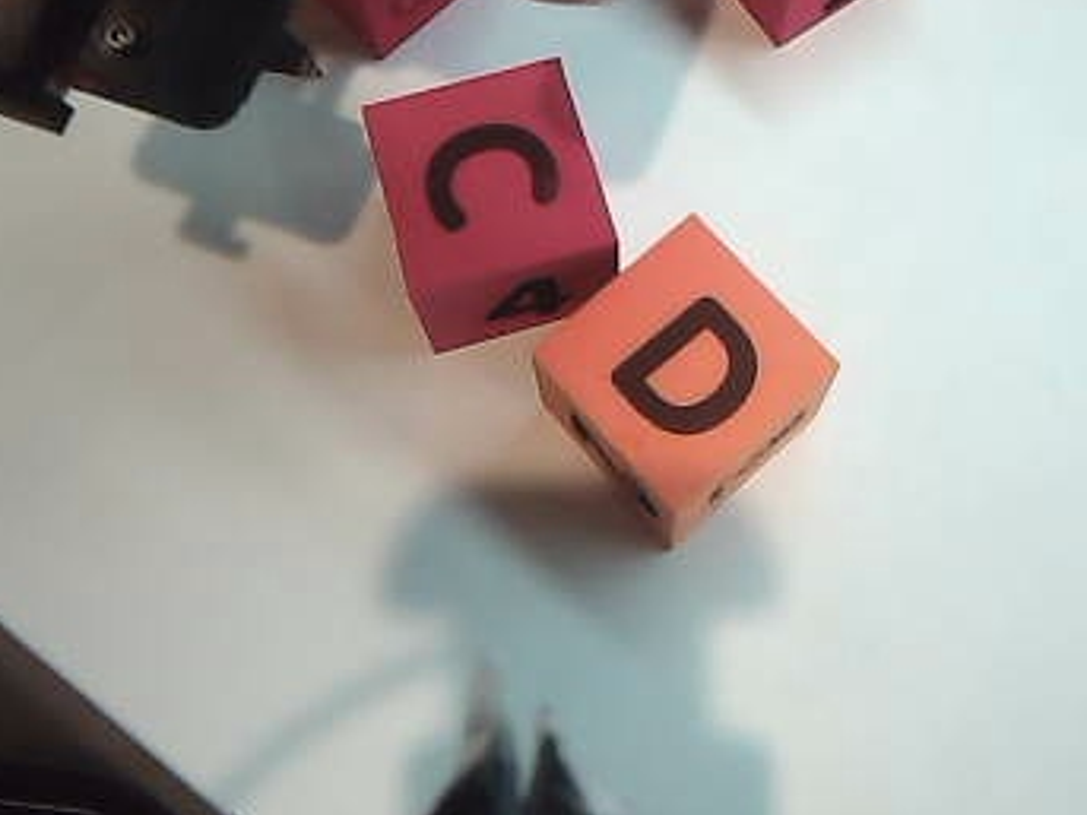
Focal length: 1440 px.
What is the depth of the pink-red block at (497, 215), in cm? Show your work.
Real size ≈ 6.5 cm
Edge pixels: (459, 80), (529, 324)
Apparent size = √((529 - 459)² + (324 - 80)²) = 254 px
Distance from the camera = focal length · real size / apparent size = 1440 · 6.5 / 254 = 36.9 cm
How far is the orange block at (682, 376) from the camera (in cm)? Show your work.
Real size ≈ 5.4 cm
Edge pixels: (602, 288), (762, 464)
Apparent size = √((762 - 602)² + (464 - 288)²) = 238 px
Distance from the camera = focal length · real size / apparent size = 1440 · 5.4 / 238 = 32.7 cm
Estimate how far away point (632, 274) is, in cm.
33.3
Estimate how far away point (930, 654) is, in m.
0.353
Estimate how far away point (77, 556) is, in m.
0.357
